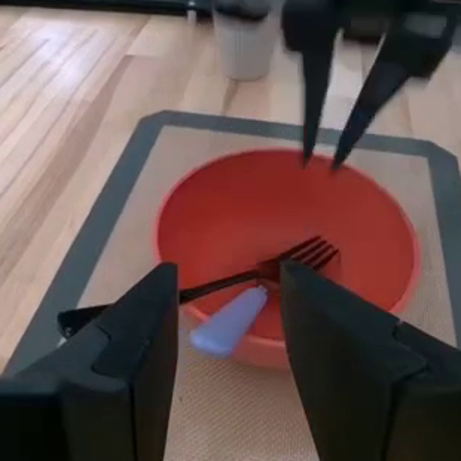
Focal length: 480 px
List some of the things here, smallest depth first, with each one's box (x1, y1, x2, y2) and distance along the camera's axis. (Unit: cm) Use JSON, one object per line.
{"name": "light purple utensil", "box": [190, 287, 268, 358], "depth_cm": 21.2}
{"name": "red bowl", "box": [156, 149, 419, 369], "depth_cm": 34.4}

